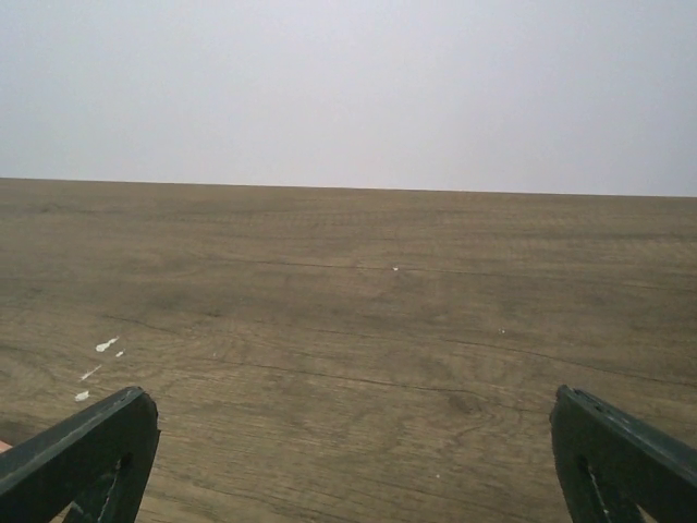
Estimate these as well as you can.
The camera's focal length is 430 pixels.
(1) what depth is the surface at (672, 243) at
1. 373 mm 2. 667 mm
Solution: 1.
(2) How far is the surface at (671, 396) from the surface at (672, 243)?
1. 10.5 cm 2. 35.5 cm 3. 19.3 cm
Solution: 3.
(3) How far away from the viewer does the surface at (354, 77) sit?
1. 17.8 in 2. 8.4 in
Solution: 1.
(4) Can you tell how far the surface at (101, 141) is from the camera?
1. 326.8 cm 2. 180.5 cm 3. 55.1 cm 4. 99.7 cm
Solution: 3.
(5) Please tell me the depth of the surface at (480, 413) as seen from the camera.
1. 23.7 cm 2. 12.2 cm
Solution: 1.
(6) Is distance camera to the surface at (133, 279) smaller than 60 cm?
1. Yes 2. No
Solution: 1.
